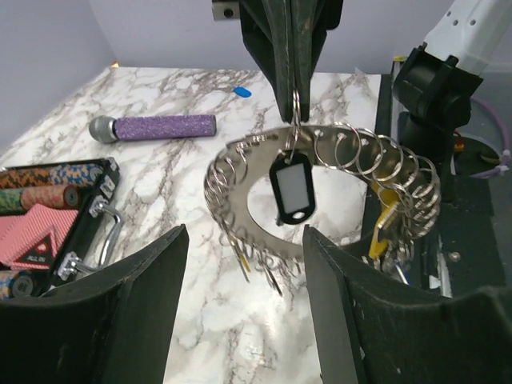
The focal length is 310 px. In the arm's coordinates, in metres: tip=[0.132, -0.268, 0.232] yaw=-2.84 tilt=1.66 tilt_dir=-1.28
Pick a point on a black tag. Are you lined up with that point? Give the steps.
Black tag: pixel (290, 175)
Spot straight below the gripper: (282, 372)
Gap right in the picture ≈ 0.025 m
Gap up in the picture ≈ 0.026 m
Picture right, in the arm's axes = (cos(yaw), sin(yaw)) = (cos(-2.84), sin(-2.84)) = (-0.955, -0.297)
Picture up, in the arm's axes = (-sin(yaw), cos(yaw)) = (0.297, -0.955)
Move = gap right × picture right + gap up × picture up = 0.025 × (-0.955, -0.297) + 0.026 × (0.297, -0.955) = (-0.016, -0.032) m
Goal = tip + move = (0.132, -0.268) + (-0.016, -0.032) = (0.116, -0.300) m
Distance to move = √((-0.016)² + (-0.032)²) = 0.036 m
Lined up (within 0.02 m)? 0.036 ≥ 0.02, so no
